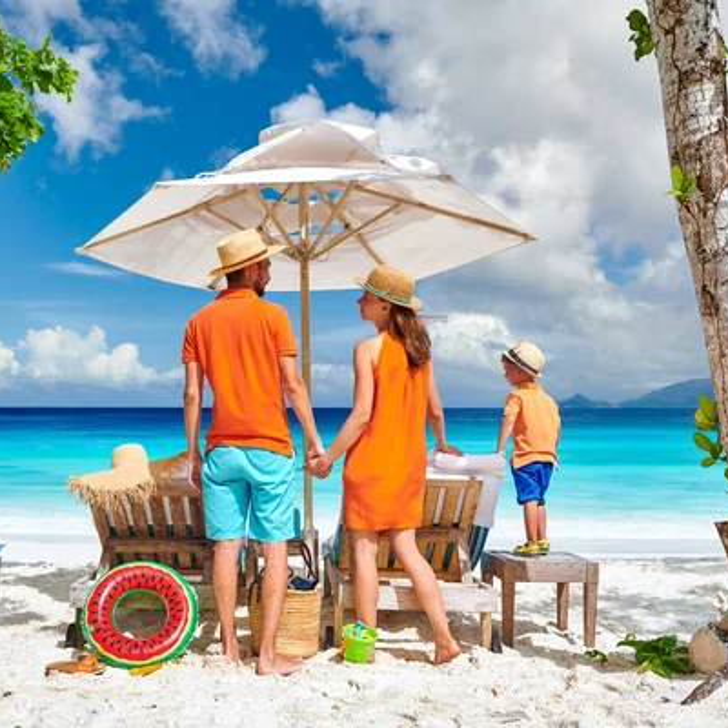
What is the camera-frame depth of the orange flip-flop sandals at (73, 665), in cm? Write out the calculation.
Opposite edges: (45, 666), (103, 664)
True size across the line of sight ≈ 25.4 cm
Size in pixels = √((103 − 45)² + (666 − 664)²) = 58 px
Focal length ≈ 830 px
Depth = focal length × true size / size in pixels = 830 × 25.4 / 58 = 363.5 cm
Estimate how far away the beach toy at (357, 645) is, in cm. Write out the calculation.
Opposite edges: (357, 621), (357, 664)
True size across the line of sight ≈ 19.3 cm
Size in pixels = 664 − 621 = 43 px
Depth = focal length × true size / size in pixels = 830 × 19.3 / 43 = 372.5 cm
